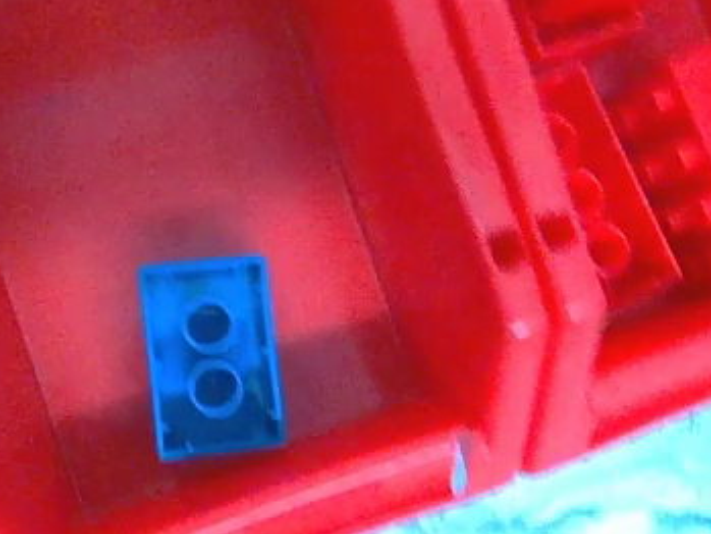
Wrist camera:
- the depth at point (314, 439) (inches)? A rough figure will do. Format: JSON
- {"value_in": 8}
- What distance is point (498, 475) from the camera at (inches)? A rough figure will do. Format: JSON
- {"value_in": 8}
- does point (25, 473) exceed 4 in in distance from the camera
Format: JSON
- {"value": true}
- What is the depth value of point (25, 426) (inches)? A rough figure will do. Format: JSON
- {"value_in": 7}
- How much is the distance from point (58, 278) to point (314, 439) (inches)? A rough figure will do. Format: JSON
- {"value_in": 3}
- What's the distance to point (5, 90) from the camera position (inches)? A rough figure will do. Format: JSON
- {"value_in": 8}
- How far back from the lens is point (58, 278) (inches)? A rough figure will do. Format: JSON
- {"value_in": 8}
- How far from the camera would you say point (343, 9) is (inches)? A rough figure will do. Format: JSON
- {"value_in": 7}
